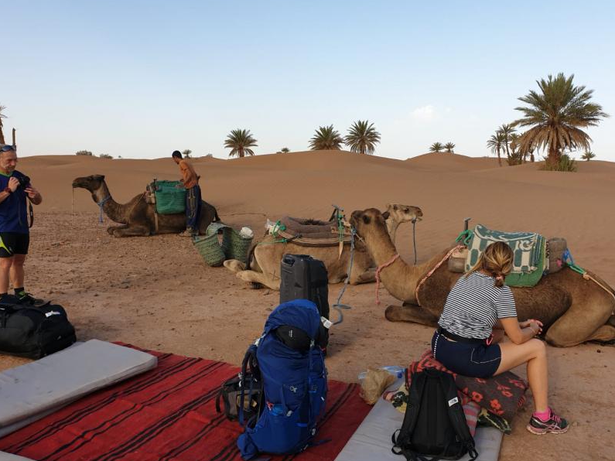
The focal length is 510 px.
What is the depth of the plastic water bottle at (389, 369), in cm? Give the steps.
Edges: (359, 373), (405, 372)
Actual size ~ 39.3 cm
Apparent size = sqrt((405 - 359)**2 + (373 - 372)**2) = 46 px
Depth = focal length * actual size / apparent size = 510 * 39.3 / 46 = 435.7 cm
